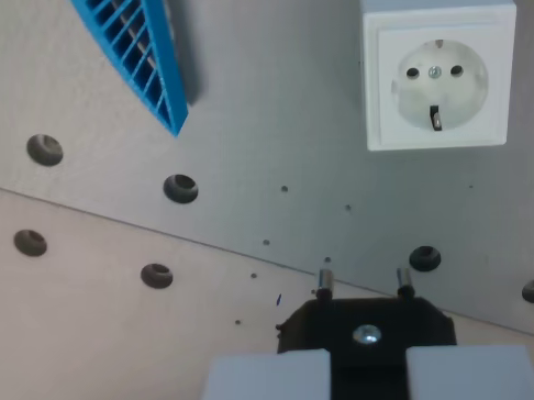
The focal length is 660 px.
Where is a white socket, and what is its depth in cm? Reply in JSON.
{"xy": [438, 36], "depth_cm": 26.4}
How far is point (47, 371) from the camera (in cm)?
42.2
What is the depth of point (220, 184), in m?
0.35
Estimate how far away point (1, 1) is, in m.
0.31
